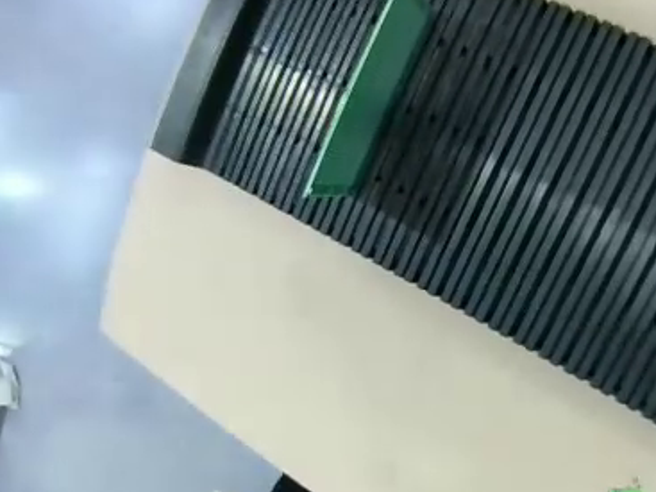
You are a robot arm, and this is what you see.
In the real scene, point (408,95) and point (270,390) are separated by 214 mm, point to point.
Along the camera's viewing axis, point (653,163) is 292 mm out.
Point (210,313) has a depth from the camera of 462 mm.
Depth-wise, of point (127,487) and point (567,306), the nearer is point (567,306).
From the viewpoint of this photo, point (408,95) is 366 mm away.
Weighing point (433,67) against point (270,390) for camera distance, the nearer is point (433,67).
